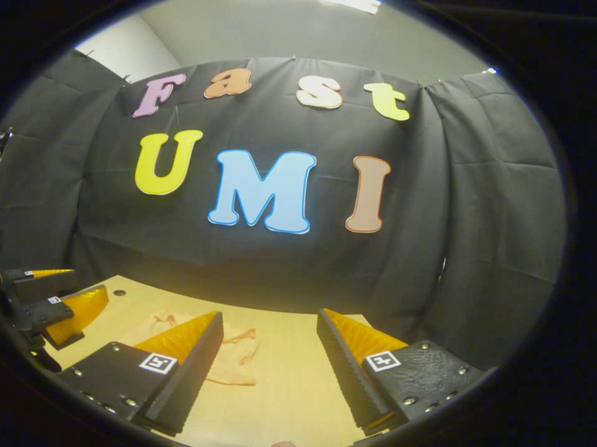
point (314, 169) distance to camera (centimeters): 65
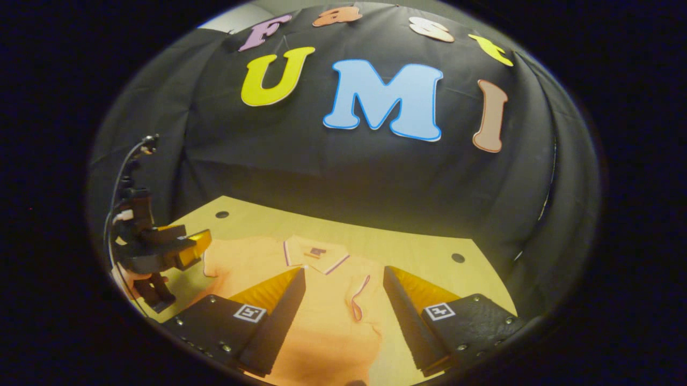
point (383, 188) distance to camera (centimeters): 53
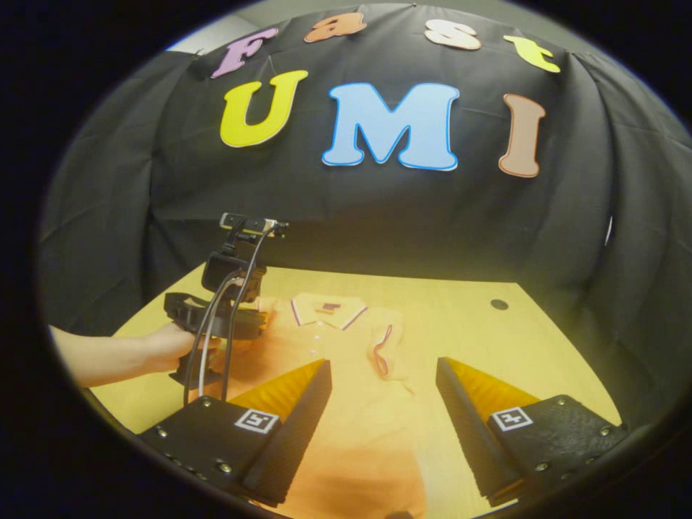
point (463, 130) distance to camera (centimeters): 45
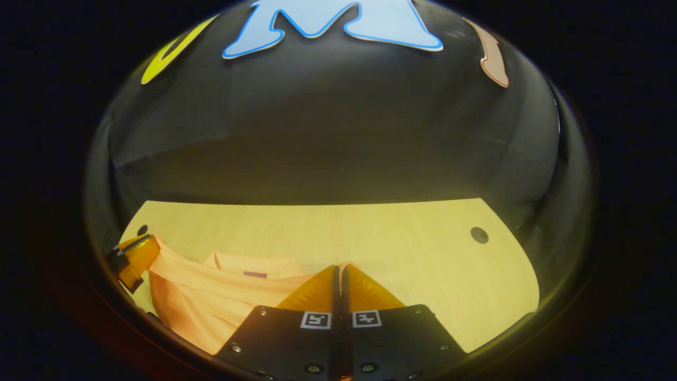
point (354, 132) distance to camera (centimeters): 25
